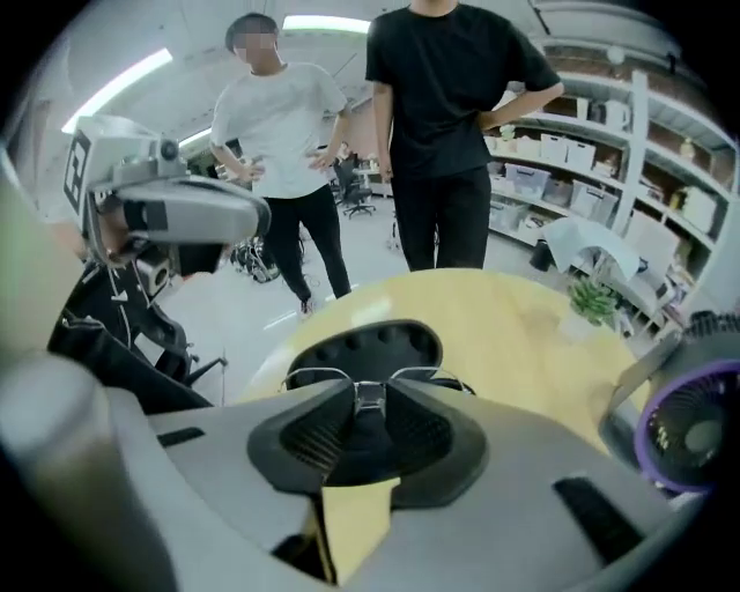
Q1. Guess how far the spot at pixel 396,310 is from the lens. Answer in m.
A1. around 0.259 m

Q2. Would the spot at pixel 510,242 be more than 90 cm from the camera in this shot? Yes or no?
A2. yes

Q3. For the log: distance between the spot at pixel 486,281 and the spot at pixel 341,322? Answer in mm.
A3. around 260 mm

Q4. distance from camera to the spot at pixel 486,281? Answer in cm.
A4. around 27.9 cm

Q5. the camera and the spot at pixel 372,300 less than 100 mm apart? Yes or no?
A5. no

